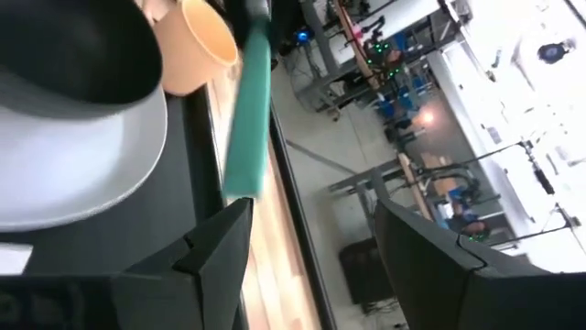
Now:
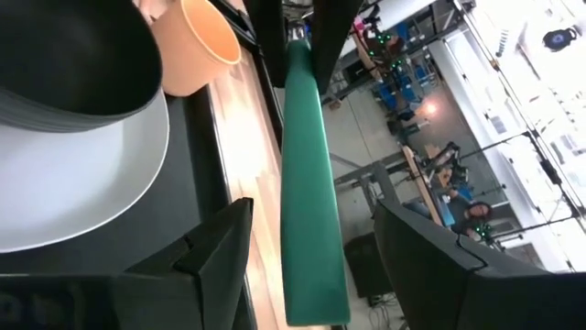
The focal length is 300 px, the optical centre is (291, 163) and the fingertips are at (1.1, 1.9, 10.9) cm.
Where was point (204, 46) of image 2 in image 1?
[203, 47]
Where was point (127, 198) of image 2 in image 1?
[125, 186]
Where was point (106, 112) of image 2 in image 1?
[108, 104]
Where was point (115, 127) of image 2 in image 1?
[116, 121]
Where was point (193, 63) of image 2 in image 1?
[192, 63]
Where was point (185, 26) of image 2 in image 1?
[185, 27]
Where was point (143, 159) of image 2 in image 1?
[141, 150]
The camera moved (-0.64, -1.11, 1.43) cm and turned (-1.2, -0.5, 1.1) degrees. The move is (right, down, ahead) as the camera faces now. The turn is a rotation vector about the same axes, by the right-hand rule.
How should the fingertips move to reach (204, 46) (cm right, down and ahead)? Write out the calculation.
Match in image 1: (203, 47)
Lens distortion: small
With the camera's turn undone = (203, 47) rotated by (1.2, 0.5, -1.1) degrees = (203, 42)
Disparity in y = 42 - 46 = -4 px, too small to triangulate
Depth ≈ 29.6 cm
Right of the camera = (x - centre x) * depth / focal length = (204 - 291) * 29.6 / 300 = -8.6 cm
Down from the camera = (y - centre y) * depth / focal length = (46 - 163) * 29.6 / 300 = -11.5 cm
Offset = (right, down, depth) - fingertips = (-8.6, -11.5, 29.6) - (1.1, 1.9, 10.9) = (-9.7, -13.4, 18.7) cm
Would the fingertips close on that exact spot? no
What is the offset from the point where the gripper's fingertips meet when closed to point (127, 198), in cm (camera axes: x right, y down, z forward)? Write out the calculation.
Match in image 1: (125, 186)
Lens distortion: small
With the camera's turn undone = (125, 186) rotated by (1.2, 0.5, -1.1) degrees = (129, 183)
Disparity in y = 183 - 198 = -15 px
Pixels from centre = 183 - 163 = 20 px
Depth = (focal length * move down - pixels from centre * move ahead) / disparity = (300 * (-1.11) - 20 * 1.43) / (-15) = (-333 - 28.6) / (-15) = -361.6 / (-15) = 24.1 cm
Right of the camera = (x - centre x) * depth / focal length = (127 - 291) * 24.1 / 300 = -13.2 cm
Down from the camera = (y - centre y) * depth / focal length = (198 - 163) * 24.1 / 300 = 2.8 cm
Offset = (right, down, depth) - fingertips = (-13.2, 2.8, 24.1) - (1.1, 1.9, 10.9) = (-14.3, 0.9, 13.2) cm
Would the fingertips close on that exact spot? no
